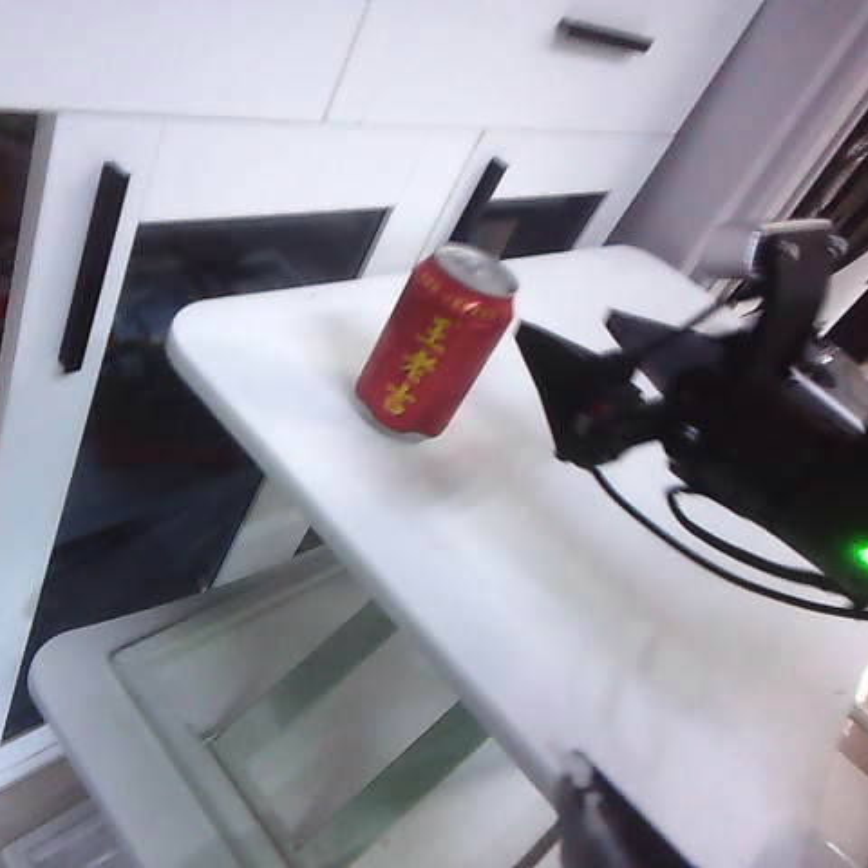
1. Question for the scene: gripper goes 20 inches ahead in its facing direction — is the can still beyond it? Return a boolean.
false
2. I need to line up with the can. How far sideways? Roughly is fine.
right 3 inches
